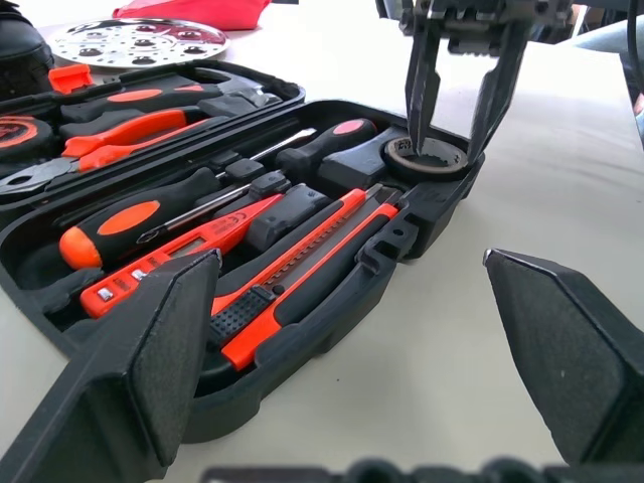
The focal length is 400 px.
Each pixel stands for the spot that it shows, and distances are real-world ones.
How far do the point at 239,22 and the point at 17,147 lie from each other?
0.431 m

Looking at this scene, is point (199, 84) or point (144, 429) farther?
point (199, 84)

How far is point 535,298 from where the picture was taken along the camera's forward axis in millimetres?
81

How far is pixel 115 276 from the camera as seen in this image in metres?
0.160

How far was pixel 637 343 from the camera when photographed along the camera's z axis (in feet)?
0.200

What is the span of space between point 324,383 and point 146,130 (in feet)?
0.692

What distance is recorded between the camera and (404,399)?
15.1 centimetres

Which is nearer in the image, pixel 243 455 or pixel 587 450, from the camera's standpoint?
pixel 587 450

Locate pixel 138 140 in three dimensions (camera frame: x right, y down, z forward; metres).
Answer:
(-0.122, -0.068, 0.264)

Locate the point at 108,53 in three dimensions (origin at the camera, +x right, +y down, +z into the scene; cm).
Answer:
(-23.7, -20.9, 43.8)

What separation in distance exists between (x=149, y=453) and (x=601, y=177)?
34.3cm

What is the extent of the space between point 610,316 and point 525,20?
0.182 metres

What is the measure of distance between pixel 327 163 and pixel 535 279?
0.178 metres

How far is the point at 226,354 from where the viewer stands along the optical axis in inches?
5.26

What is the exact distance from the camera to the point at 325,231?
19.1 cm

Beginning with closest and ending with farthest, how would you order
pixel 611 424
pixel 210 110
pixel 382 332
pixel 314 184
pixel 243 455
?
pixel 611 424 < pixel 243 455 < pixel 382 332 < pixel 314 184 < pixel 210 110

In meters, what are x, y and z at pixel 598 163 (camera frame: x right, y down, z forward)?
(0.221, -0.062, 0.314)

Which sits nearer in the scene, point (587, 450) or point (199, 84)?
point (587, 450)

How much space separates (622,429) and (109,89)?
1.187ft

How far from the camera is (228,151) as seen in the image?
25.0cm

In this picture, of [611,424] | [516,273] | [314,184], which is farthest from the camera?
[314,184]

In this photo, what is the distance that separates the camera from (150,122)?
10.70 inches

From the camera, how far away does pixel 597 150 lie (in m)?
0.331
